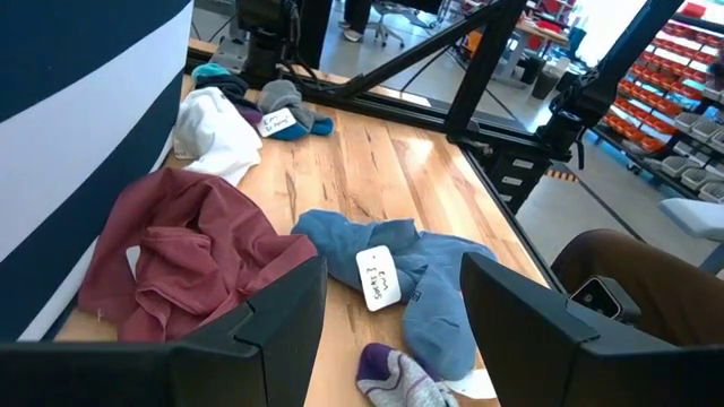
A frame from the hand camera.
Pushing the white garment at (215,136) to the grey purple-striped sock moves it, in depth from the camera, closer
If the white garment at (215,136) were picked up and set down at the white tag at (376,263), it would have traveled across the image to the right.
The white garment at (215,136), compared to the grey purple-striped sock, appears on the left side in the image.
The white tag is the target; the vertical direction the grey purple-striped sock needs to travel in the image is up.
